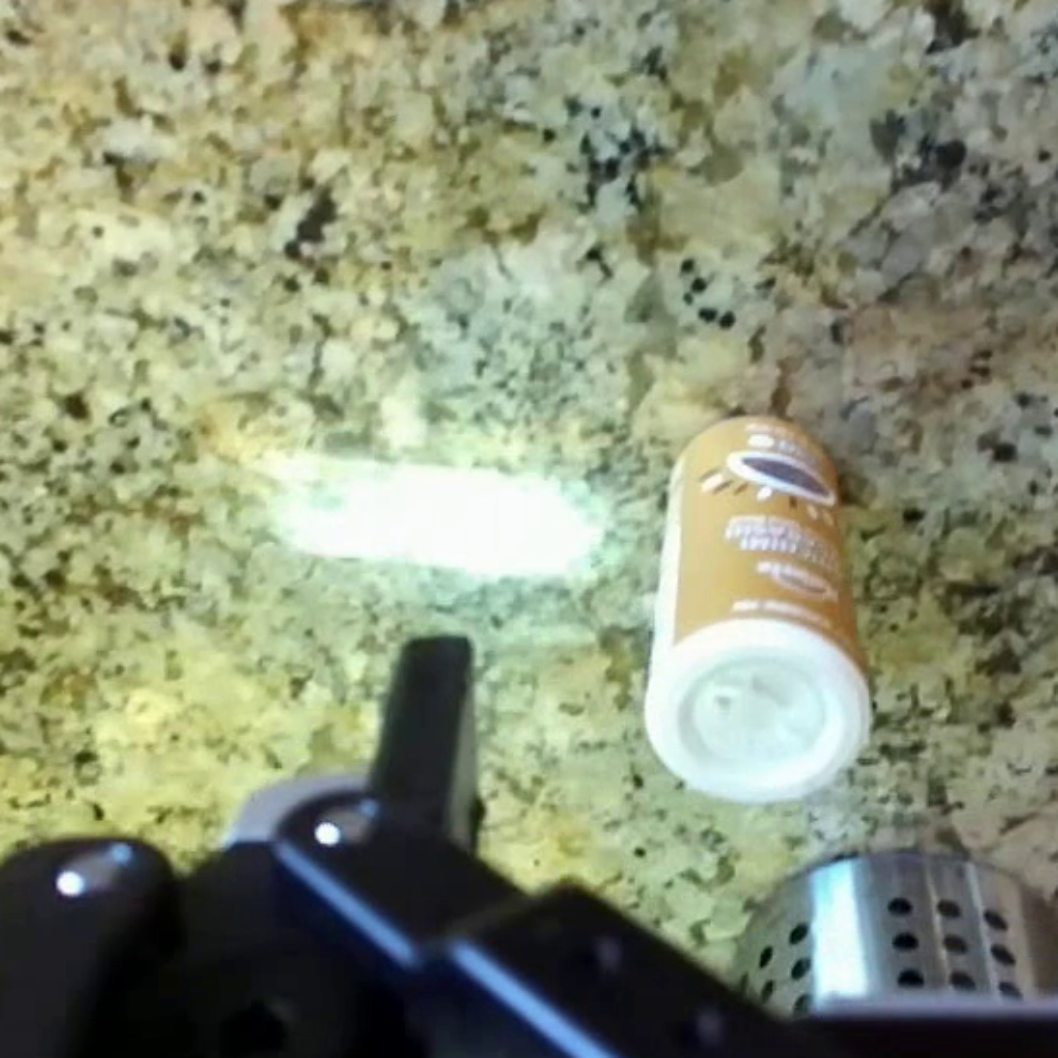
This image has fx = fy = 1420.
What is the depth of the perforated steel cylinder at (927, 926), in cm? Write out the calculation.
Actual span ≈ 10.1 cm
Endpoints: (745, 939), (1044, 918)
Span in pixels = √((1044 - 745)² + (939 - 918)²) = 300 px
Depth = focal length · actual span / span in pixels = 1420 · 10.1 / 300 = 47.8 cm
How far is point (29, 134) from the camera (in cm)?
37.9
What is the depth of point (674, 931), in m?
0.52
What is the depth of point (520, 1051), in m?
0.09
